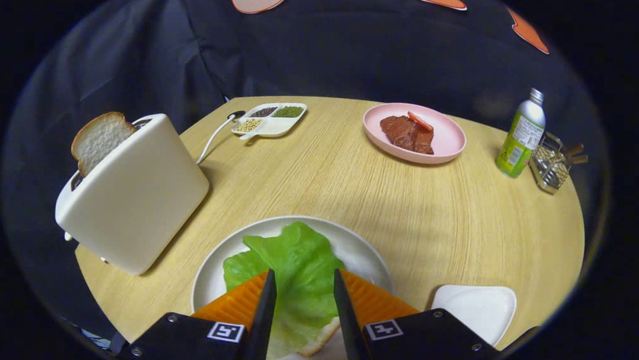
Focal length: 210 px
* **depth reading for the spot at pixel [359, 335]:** 0.062 m
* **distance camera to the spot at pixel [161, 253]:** 0.226 m
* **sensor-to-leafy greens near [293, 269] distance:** 0.155 m
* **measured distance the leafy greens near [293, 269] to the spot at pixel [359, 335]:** 0.101 m
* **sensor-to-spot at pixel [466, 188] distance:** 0.261 m
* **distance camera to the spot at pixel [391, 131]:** 0.355 m
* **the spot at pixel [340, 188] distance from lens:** 0.293 m
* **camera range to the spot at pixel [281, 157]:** 0.364 m
